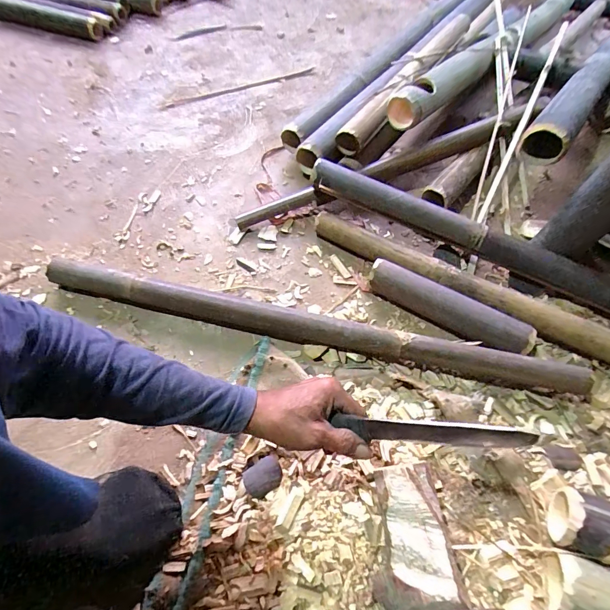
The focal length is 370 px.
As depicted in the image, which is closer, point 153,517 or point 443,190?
point 153,517

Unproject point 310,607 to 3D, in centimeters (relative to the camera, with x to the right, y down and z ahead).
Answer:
(0.6, 33.9, 41.4)

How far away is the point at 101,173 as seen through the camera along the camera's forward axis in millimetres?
780

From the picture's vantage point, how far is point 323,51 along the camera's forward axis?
1.04m

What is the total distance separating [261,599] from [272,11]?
62.51 inches

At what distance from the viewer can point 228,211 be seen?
0.73 m

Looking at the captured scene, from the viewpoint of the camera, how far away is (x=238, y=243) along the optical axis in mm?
690

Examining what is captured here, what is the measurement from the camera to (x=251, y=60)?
1.01m

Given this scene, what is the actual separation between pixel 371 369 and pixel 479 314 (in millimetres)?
184

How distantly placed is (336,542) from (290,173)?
0.67m

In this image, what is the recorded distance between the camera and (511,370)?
0.53 meters

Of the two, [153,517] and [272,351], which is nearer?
[153,517]

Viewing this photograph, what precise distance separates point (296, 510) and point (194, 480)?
14.0 centimetres

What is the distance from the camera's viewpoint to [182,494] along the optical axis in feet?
1.58

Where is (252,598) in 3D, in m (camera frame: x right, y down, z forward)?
(-0.060, 0.336, 0.423)

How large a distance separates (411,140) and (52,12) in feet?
3.57

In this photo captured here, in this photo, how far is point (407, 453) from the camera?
1.667ft

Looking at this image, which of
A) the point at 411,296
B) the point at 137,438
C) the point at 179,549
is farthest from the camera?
the point at 411,296

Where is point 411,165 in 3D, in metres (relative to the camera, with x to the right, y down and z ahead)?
(0.214, -0.282, 0.740)

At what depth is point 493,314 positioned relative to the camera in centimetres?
55.7

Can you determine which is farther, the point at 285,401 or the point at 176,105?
the point at 176,105

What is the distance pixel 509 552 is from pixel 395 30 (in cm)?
135.8

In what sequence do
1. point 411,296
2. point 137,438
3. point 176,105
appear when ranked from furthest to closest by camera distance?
point 176,105
point 411,296
point 137,438
